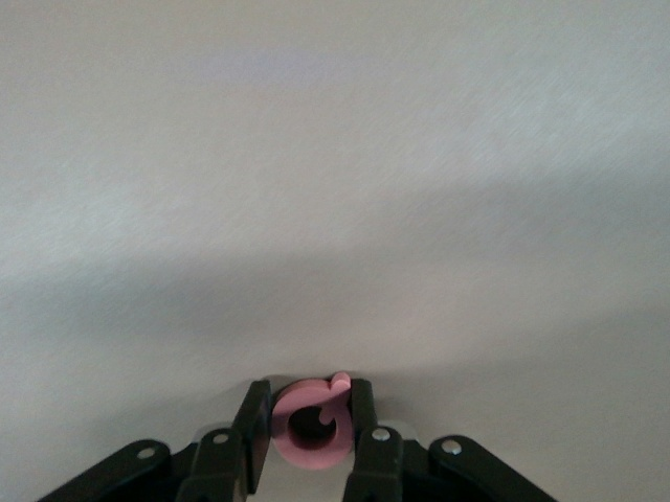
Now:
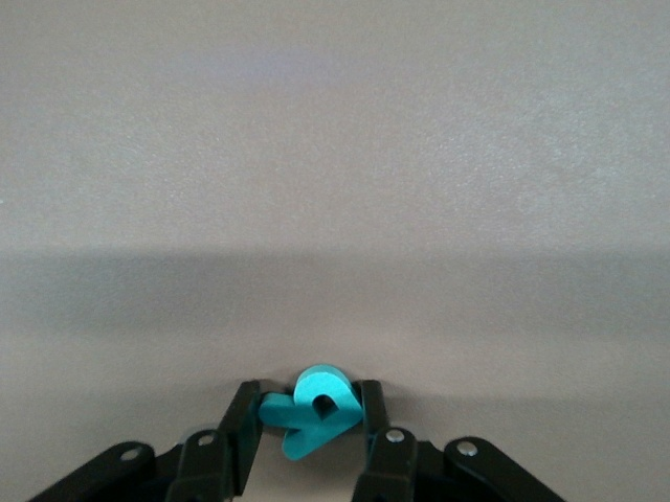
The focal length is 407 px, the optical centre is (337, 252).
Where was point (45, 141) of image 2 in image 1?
[23, 439]
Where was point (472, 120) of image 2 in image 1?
[407, 361]
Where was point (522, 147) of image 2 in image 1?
[457, 377]
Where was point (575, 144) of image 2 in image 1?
[504, 366]
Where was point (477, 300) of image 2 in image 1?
out of view
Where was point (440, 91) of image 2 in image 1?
[372, 340]
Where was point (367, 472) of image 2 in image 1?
on the gripper
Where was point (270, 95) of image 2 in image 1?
[220, 368]
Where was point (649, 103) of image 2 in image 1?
[563, 319]
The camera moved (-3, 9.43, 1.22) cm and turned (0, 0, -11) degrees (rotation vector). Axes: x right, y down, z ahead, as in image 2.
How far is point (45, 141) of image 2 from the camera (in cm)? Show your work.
Same point in image 1: (23, 439)
Lens distortion: small
With the camera's turn undone = (23, 439) rotated by (0, 0, 11) degrees = (-7, 376)
Disparity in y = 376 - 141 = 235 px
Pixels from centre = 376 - 252 = 124 px
Depth = (focal length × move down - pixels from centre × move ahead) / disparity = (407 × 9.43 - 124 × 1.22) / 235 = (3838.01 - 151.28) / 235 = 3686.73 / 235 = 15.7 cm
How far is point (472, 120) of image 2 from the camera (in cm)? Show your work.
Same point in image 1: (407, 361)
Lens distortion: small
With the camera's turn undone = (407, 361) rotated by (0, 0, 11) degrees = (385, 372)
Disparity in y = 372 - 120 = 252 px
Pixels from centre = 372 - 252 = 120 px
Depth = (focal length × move down - pixels from centre × move ahead) / disparity = (407 × 9.43 - 120 × 1.22) / 252 = (3838.01 - 146.4) / 252 = 3691.61 / 252 = 14.6 cm
